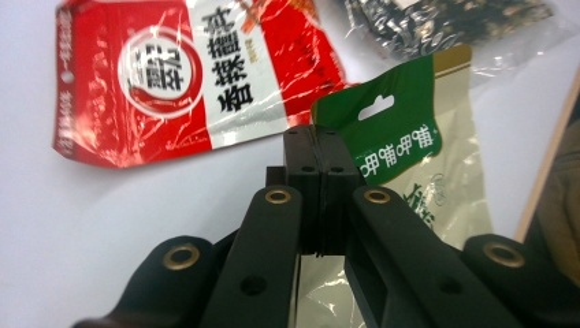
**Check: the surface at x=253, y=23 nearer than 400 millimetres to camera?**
yes

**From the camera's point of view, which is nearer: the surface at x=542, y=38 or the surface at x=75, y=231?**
surface at x=75, y=231

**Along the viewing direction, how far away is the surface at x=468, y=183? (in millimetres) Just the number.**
210

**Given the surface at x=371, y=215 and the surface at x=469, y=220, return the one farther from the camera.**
surface at x=469, y=220

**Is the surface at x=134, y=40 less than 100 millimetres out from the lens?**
no

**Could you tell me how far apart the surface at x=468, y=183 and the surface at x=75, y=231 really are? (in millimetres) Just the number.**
270

